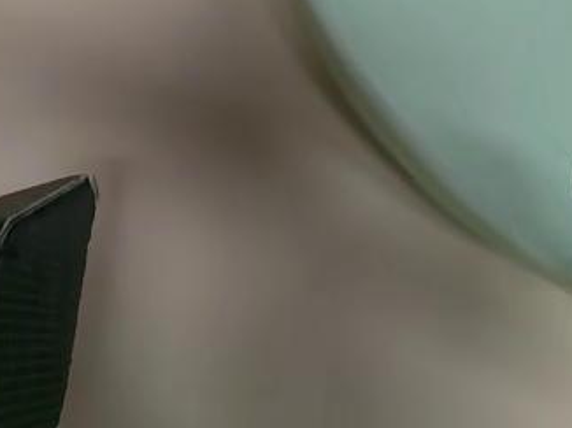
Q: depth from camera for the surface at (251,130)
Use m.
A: 0.134 m
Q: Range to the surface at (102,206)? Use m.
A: 0.120 m
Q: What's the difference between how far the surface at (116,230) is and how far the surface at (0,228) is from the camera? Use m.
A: 0.046 m
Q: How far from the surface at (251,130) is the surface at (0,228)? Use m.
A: 0.068 m
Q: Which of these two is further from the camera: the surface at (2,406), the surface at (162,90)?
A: the surface at (162,90)
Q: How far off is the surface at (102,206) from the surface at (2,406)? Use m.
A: 0.053 m
